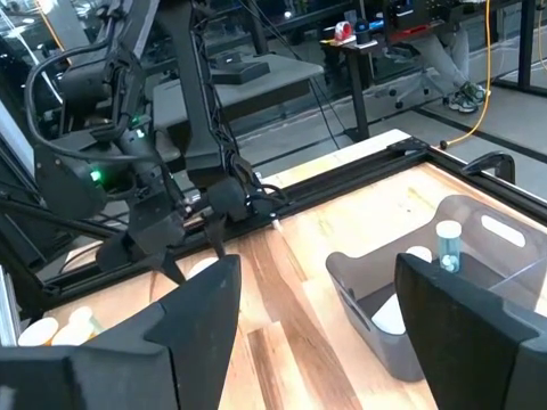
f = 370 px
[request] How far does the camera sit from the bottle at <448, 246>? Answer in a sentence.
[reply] The z-distance from the camera to the bottle at <448, 246> is 415 mm.
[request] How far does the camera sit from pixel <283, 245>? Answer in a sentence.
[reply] The z-distance from the camera to pixel <283, 245> is 586 mm.
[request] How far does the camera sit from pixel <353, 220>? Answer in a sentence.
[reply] The z-distance from the camera to pixel <353, 220> is 588 mm.
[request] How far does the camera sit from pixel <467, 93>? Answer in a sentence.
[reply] The z-distance from the camera to pixel <467, 93> is 2729 mm.
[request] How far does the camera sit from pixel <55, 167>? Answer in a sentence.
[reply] The z-distance from the camera to pixel <55, 167> is 332 mm.
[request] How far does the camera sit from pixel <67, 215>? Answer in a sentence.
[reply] The z-distance from the camera to pixel <67, 215> is 346 mm.
